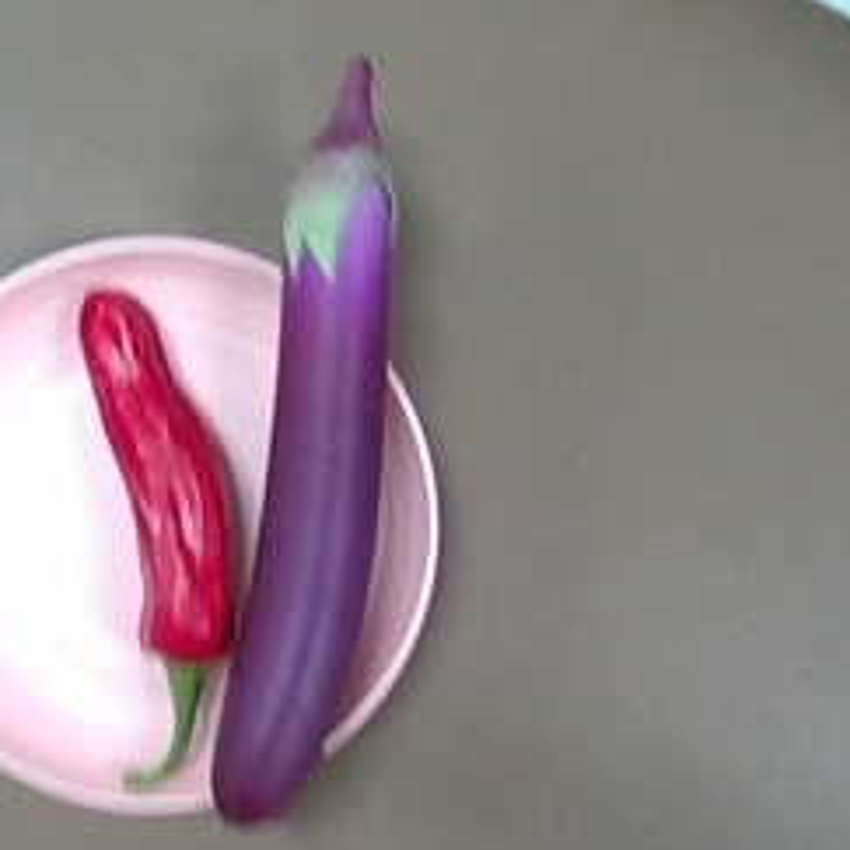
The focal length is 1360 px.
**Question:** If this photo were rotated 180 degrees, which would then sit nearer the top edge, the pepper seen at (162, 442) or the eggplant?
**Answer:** the eggplant

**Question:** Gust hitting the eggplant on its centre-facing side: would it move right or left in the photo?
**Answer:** left

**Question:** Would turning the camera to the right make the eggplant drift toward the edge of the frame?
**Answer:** yes

